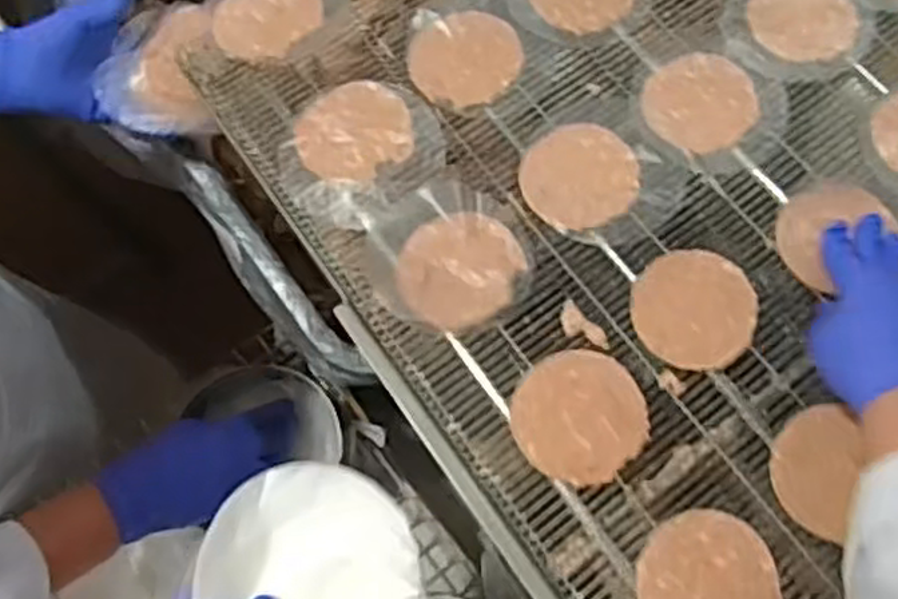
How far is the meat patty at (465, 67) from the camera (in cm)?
72.4
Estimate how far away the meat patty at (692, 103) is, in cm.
71.0
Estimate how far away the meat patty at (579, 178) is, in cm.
68.2
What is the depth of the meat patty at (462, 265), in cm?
65.0
